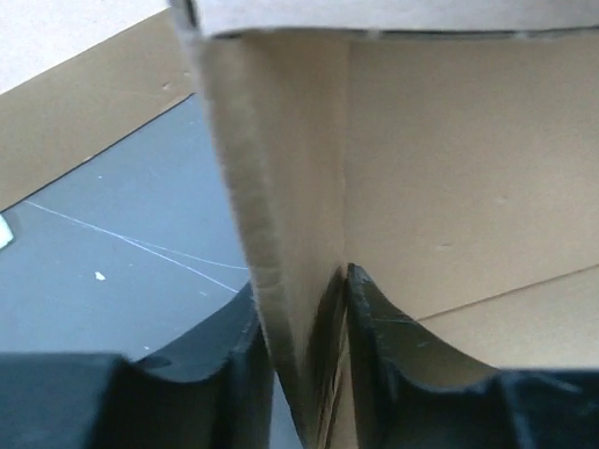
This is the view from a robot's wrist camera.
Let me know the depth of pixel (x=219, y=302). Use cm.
Roughly 23.1 cm from the viewpoint.
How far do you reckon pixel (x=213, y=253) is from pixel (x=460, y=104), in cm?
Around 14.7 cm.
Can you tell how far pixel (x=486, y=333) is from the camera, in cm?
Its depth is about 20.1 cm.
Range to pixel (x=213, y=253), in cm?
It's roughly 24.6 cm from the lens.
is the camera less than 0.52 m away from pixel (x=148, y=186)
Yes.
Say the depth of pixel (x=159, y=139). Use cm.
Roughly 29.4 cm.
